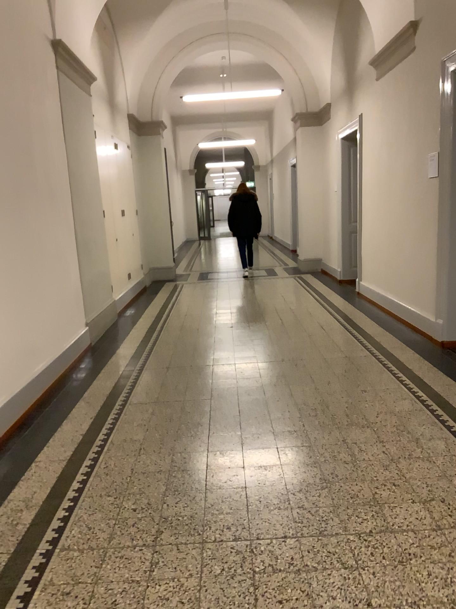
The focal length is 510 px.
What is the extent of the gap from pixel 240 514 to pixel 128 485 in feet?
2.09

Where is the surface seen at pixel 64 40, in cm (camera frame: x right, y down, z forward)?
(-161, -254, 500)

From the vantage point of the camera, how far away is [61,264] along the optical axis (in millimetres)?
4684

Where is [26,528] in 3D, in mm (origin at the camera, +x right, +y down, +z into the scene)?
(-894, 1023, 2250)

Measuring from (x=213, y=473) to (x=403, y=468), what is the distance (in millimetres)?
979

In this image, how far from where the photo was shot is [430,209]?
472 centimetres

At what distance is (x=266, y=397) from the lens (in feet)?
11.9

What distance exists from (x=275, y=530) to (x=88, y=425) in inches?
63.0

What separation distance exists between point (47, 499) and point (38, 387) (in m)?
1.37

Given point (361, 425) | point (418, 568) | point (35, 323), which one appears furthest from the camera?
point (35, 323)

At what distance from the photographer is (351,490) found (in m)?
2.43

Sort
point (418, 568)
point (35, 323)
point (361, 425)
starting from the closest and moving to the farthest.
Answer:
1. point (418, 568)
2. point (361, 425)
3. point (35, 323)

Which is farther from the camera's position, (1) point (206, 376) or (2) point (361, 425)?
(1) point (206, 376)

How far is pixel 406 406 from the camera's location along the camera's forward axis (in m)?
3.31

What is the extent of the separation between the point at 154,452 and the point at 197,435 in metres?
0.30

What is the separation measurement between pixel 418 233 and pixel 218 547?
3853 mm

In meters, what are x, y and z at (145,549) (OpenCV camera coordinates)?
(-0.34, 1.04, 2.09)

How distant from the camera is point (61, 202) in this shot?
4.80 metres

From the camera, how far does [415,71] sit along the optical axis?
16.0 ft

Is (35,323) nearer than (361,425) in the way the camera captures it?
No

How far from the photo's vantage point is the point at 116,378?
4.15m

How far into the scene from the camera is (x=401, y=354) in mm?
4320
